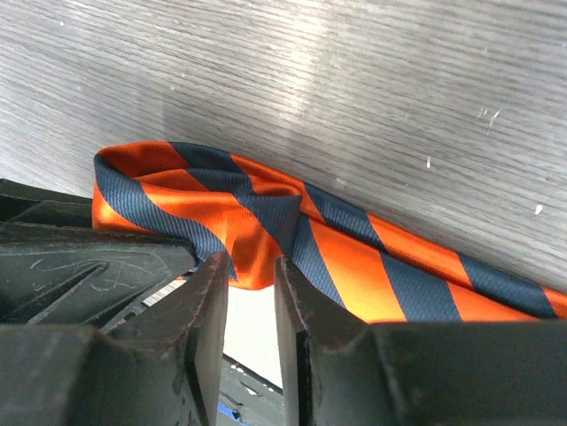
distance camera to the point at <234, 37> = 0.139m
estimated depth of the point at <431, 187> = 0.133m
estimated depth of the point at <418, 313> = 0.137m
range to the point at <496, 217> = 0.128m
3D dist the point at <418, 313> to the point at <234, 37> = 0.119m
range to the point at <31, 270> = 0.130m
